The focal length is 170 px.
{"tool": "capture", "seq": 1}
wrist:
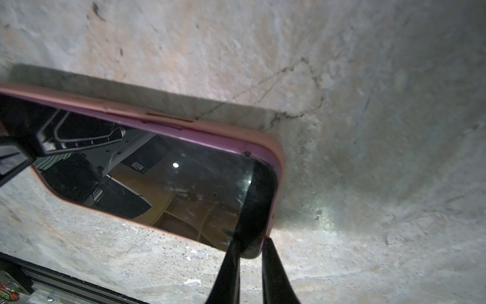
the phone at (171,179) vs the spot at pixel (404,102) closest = The spot at pixel (404,102).
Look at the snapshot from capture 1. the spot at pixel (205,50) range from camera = 65 mm.
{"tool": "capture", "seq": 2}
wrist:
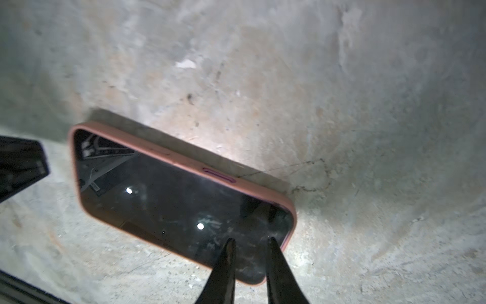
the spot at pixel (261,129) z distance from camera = 97 mm.
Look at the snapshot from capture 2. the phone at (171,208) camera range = 116 mm.
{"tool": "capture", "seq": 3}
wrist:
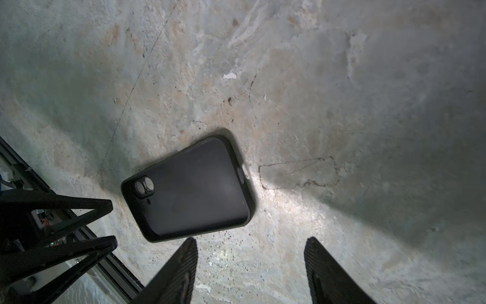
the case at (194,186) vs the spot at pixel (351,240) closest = The spot at pixel (351,240).
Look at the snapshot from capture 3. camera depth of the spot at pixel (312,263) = 78 mm.
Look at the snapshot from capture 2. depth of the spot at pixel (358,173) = 95 mm.
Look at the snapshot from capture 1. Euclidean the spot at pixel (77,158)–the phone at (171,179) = 46 mm.
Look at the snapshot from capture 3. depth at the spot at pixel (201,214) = 164 mm.
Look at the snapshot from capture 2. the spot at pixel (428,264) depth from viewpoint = 106 mm.
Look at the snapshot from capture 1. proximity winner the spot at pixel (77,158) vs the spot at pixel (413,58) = The spot at pixel (413,58).
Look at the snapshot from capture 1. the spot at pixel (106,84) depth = 80 mm.
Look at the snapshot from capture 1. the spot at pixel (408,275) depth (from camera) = 101 mm.
